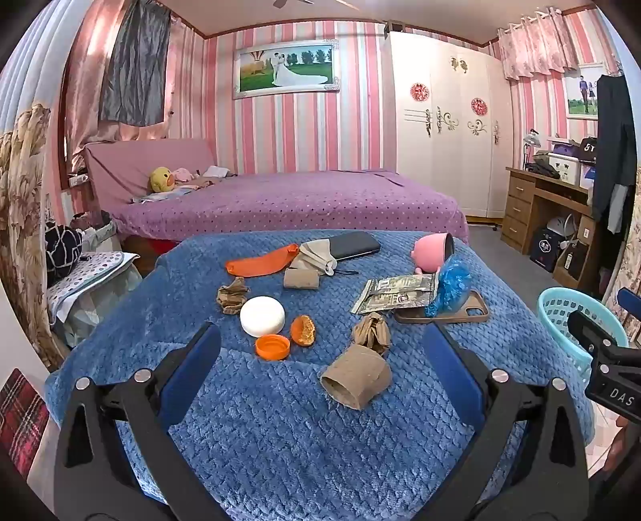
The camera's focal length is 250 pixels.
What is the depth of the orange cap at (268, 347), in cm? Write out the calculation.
True size ≈ 4.2 cm
Opposite edges: (254, 347), (290, 347)
Size in pixels = 290 - 254 = 36 px
Depth = focal length × true size / size in pixels = 250 × 4.2 / 36 = 29.2 cm
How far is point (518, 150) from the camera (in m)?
2.072
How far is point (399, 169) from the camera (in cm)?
233.1
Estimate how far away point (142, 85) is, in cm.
125.3
